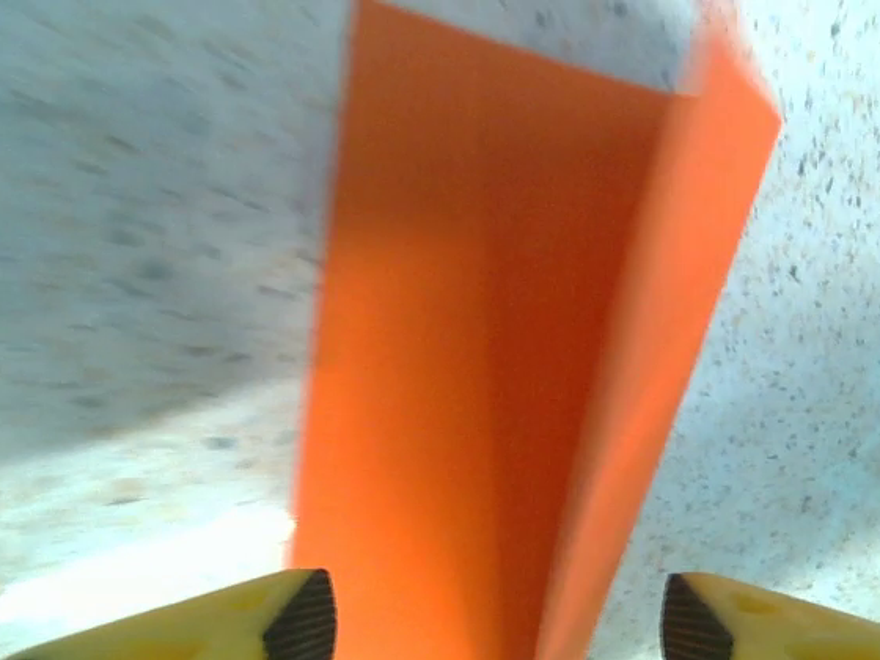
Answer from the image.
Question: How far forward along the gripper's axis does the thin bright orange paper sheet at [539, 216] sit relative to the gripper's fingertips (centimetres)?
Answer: 7.0 cm

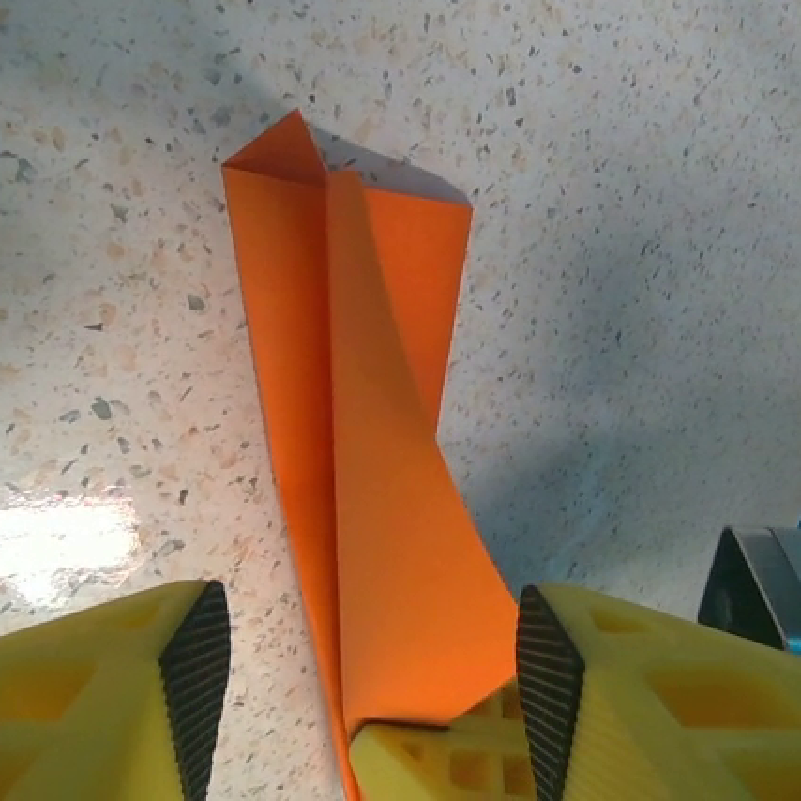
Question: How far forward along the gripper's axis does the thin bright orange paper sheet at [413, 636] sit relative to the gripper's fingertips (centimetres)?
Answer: 4.7 cm

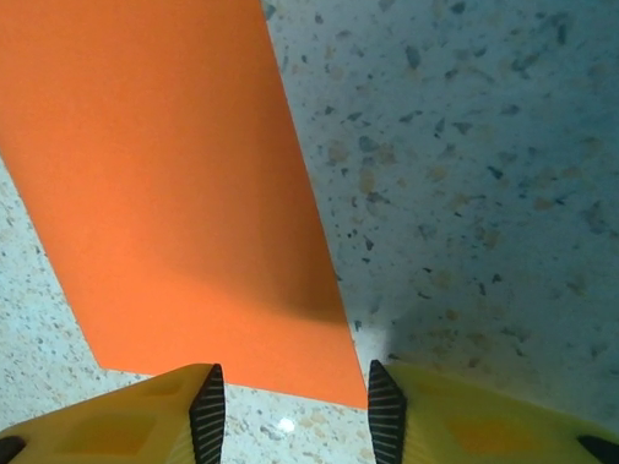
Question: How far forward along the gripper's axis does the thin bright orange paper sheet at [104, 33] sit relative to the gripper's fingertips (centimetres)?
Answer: 4.1 cm

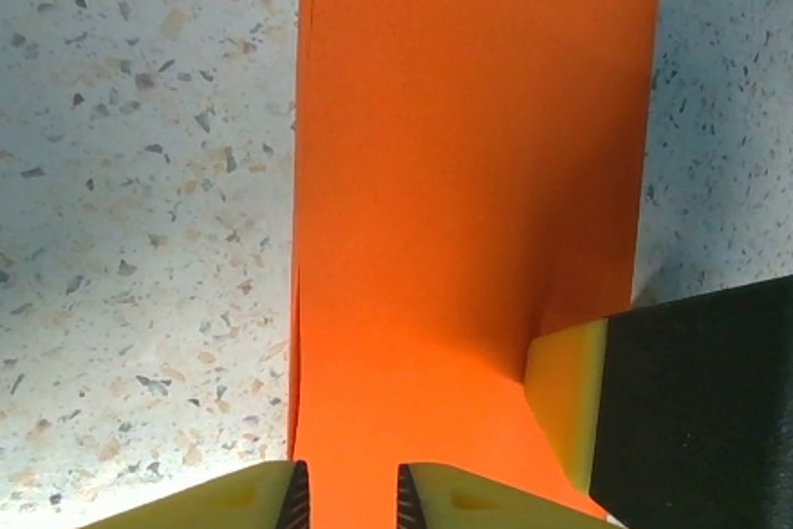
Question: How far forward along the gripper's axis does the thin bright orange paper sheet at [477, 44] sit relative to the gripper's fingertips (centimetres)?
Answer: 9.0 cm

